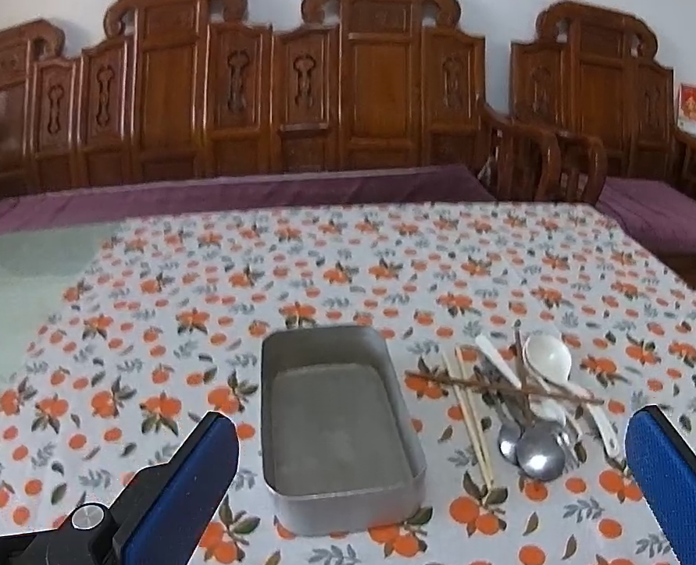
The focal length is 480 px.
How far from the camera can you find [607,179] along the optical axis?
4.920 feet

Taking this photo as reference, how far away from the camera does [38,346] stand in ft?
1.797

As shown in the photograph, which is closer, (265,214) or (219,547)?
(219,547)

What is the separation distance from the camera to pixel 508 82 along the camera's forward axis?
5.049ft

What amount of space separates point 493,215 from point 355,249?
31.0 centimetres

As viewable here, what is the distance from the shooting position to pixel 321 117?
1.489 meters

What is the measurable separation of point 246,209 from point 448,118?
0.732m

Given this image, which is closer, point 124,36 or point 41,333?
point 41,333

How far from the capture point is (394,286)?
0.671 metres

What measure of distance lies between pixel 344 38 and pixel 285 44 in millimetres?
195

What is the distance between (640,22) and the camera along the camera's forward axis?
1.383m

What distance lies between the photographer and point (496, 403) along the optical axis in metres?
0.460

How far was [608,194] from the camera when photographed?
51.36 inches

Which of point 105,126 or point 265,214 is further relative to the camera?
point 105,126

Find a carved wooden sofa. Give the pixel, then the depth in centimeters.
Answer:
(246, 92), 146.0 centimeters

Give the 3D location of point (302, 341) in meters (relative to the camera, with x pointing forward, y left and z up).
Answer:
(0.500, 0.048, -0.061)

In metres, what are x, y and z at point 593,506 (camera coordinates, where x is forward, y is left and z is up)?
(0.336, -0.200, -0.193)

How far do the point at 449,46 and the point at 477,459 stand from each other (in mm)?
1425

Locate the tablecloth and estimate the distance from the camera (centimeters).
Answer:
(355, 279), 68.7 centimeters

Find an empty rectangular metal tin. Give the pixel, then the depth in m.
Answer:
(340, 424), 0.443 m
